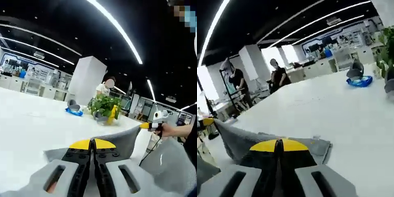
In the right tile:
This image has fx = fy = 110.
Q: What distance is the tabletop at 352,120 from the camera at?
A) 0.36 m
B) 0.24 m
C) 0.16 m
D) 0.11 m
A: A
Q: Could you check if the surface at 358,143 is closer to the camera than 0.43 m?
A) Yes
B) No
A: A
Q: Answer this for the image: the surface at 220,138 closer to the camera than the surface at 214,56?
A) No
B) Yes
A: B
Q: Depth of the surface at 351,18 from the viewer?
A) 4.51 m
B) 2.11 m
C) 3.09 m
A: A
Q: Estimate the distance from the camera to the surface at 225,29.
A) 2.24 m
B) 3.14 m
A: A
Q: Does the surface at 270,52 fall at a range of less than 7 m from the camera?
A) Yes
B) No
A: A
